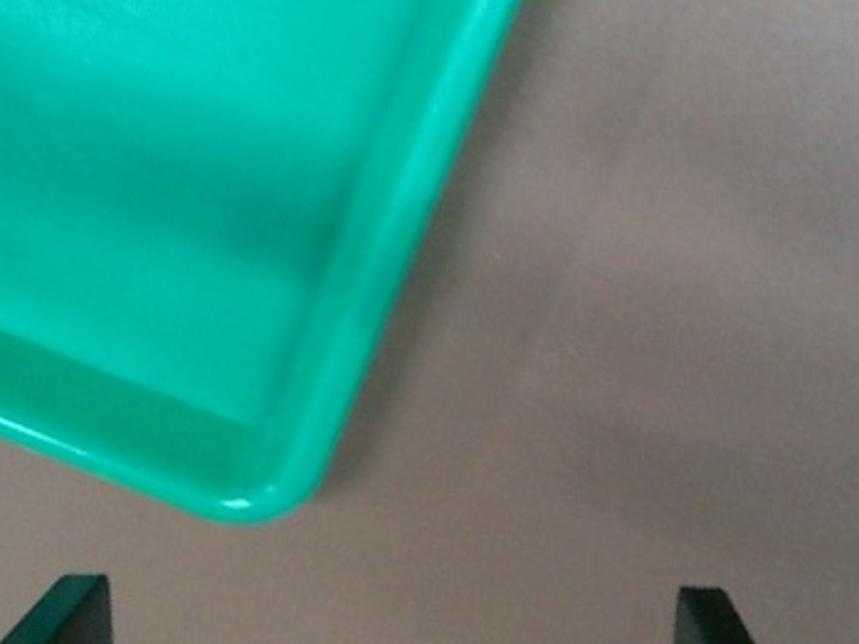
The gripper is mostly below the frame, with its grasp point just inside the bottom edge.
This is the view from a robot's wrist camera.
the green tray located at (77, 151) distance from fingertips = 0.181 metres
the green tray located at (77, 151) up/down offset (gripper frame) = 0.089 metres up
